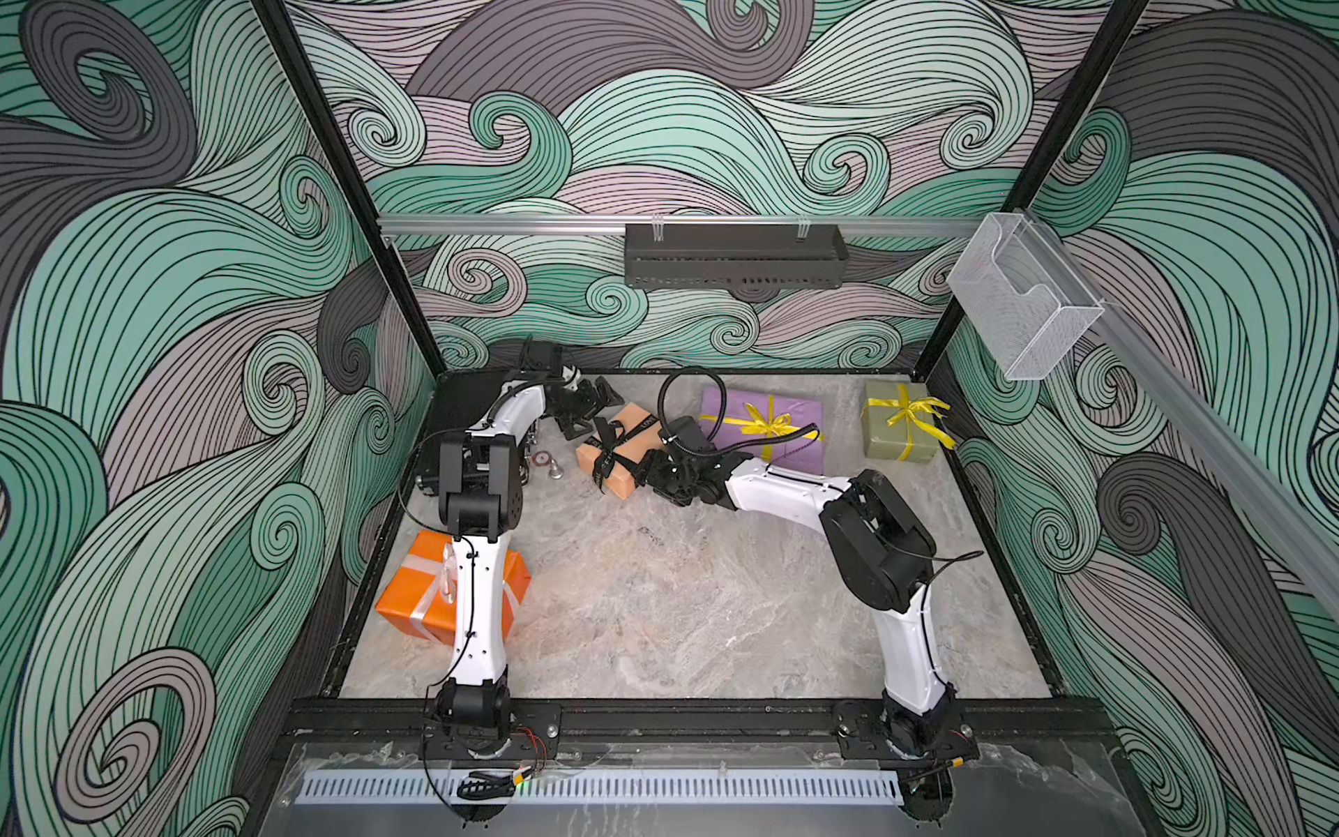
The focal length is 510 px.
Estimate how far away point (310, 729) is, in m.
0.76
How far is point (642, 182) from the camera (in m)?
0.92
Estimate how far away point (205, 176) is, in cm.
63.3
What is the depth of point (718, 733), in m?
0.76
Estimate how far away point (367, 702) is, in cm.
79.1
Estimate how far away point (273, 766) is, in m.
0.72
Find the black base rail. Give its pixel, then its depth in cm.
(314, 729), 75.9 cm
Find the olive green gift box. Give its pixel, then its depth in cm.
(899, 419), 105.4 cm
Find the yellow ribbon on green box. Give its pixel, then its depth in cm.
(913, 412), 106.2 cm
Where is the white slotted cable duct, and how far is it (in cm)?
(379, 786), 71.0 cm
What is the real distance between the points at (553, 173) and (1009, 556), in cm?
112.3
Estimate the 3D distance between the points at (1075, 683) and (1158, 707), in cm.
13.8
